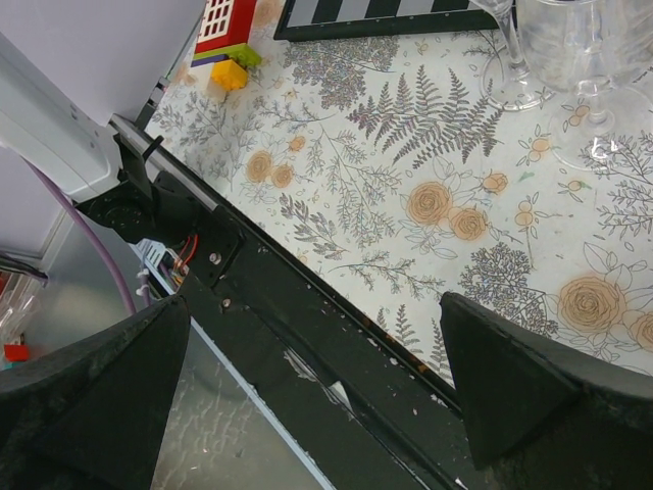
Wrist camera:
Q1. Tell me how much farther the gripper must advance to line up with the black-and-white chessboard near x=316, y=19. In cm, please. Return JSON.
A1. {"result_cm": 42.5}

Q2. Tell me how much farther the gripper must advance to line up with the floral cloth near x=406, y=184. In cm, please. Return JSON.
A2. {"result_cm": 22.4}

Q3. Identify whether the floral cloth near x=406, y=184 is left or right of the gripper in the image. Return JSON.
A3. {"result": "right"}

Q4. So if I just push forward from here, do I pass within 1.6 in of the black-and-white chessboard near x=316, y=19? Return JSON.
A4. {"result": false}

